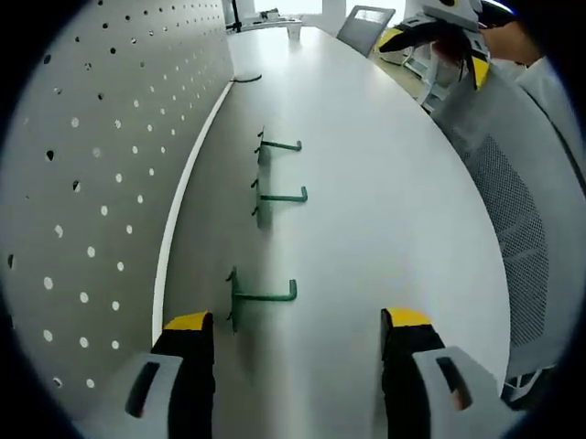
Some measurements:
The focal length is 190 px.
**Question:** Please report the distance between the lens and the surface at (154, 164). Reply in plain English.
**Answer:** Roughly 12.0 cm.

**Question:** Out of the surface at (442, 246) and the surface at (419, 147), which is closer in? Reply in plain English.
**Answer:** Closer: the surface at (442, 246)

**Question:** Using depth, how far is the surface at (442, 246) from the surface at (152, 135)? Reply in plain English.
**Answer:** Just about 26.6 cm.

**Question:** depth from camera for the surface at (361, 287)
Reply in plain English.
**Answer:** Its depth is about 12.7 cm.

